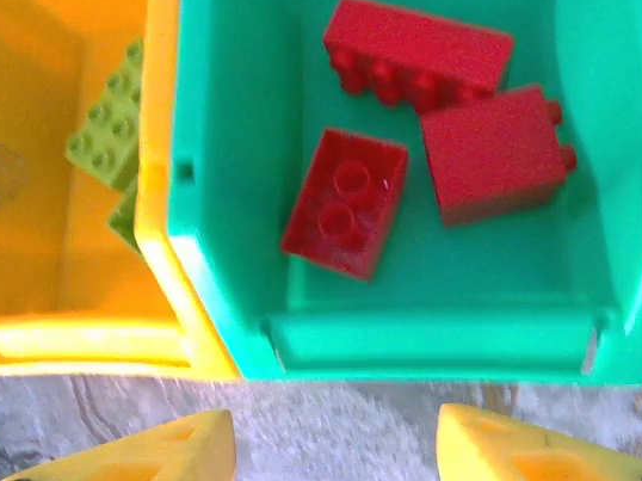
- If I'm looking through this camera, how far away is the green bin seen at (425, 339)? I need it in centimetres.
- 13.3 cm.
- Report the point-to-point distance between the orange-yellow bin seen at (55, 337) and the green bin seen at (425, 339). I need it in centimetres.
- 13.2 cm.
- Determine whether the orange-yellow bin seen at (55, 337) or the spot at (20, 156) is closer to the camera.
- The orange-yellow bin seen at (55, 337).
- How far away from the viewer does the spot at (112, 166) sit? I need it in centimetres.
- 20.1 cm.
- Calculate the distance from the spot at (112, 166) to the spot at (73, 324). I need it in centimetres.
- 7.1 cm.
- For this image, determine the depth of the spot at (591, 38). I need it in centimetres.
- 12.3 cm.
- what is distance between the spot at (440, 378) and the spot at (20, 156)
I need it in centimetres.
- 19.7 cm.
